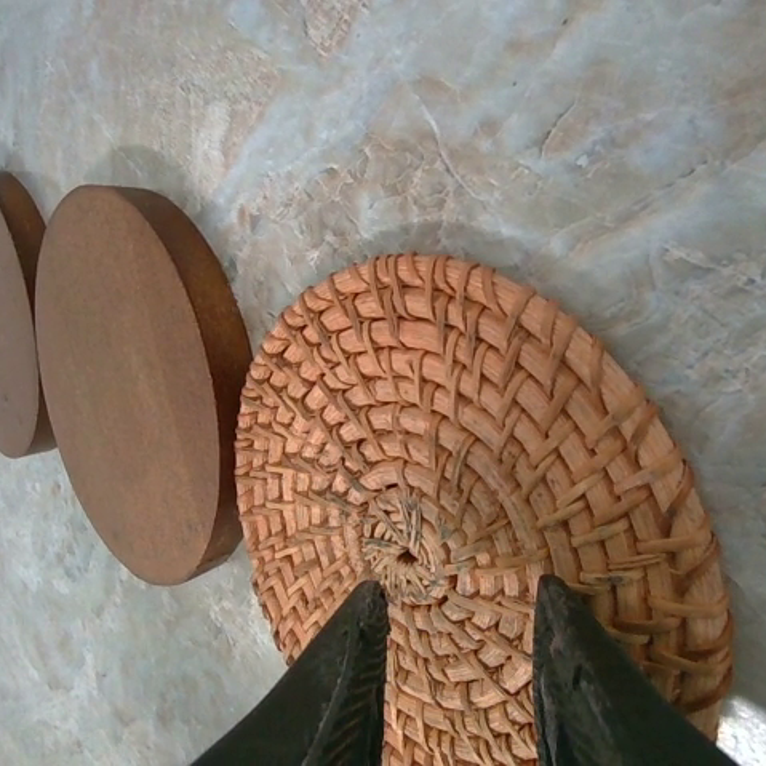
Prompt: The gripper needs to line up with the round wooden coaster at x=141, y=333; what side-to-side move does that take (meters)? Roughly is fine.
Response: Maybe 0.08 m to the left.

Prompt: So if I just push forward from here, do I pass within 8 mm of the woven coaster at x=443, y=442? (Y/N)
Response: N

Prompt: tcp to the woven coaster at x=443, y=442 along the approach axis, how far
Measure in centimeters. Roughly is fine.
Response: 2 cm from the fingertips.

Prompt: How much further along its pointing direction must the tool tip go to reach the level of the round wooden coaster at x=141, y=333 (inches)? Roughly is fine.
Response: The round wooden coaster at x=141, y=333: 3 in.

